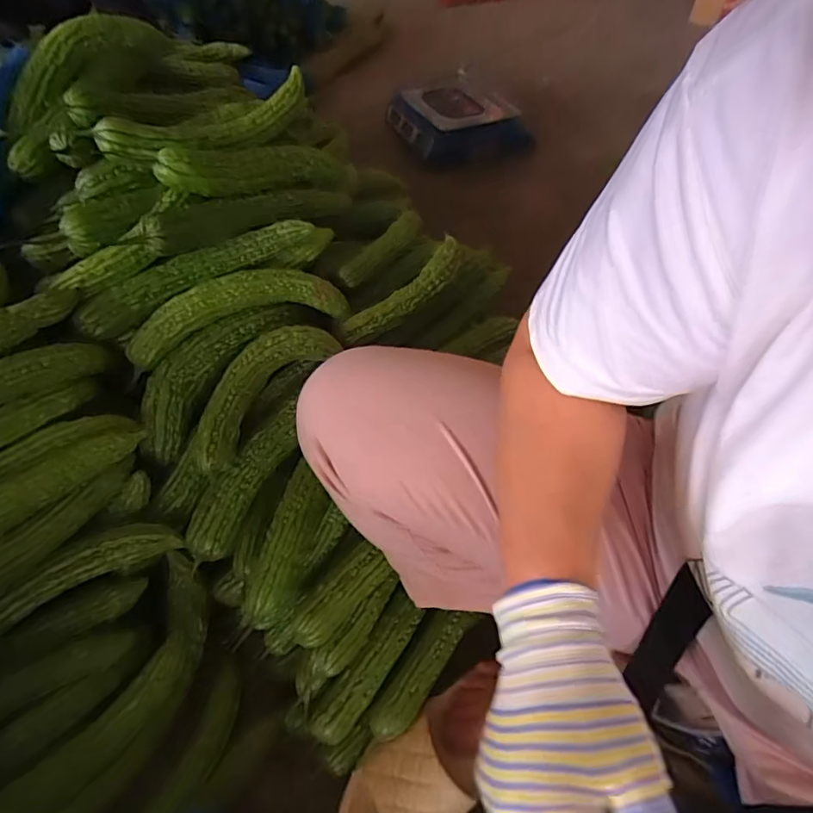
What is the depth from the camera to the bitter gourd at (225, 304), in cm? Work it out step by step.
Edge pixels: (126, 351), (342, 293)
True size across the line of sight ≈ 25.6 cm
Size in the image = √((342 − 126)² + (351 − 293)²) = 224 px
Focal length ≈ 520 px
Depth = focal length × true size / size in the image = 520 × 25.6 / 224 = 59.4 cm
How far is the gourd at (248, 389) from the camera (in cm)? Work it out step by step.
Edge pixels: (327, 331), (196, 462)
True size across the line of sight ≈ 20.6 cm
Size in the image = √((327 − 196)² + (462 − 331)²) = 185 px
Depth = focal length × true size / size in the image = 520 × 20.6 / 185 = 57.9 cm
